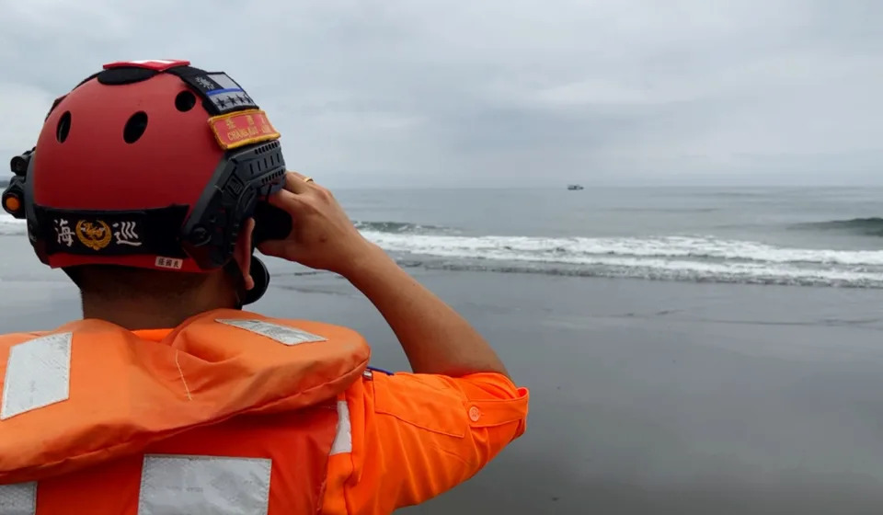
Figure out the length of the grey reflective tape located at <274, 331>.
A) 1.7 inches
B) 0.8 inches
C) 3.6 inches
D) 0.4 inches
C

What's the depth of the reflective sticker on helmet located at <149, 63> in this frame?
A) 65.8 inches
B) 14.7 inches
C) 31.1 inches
C

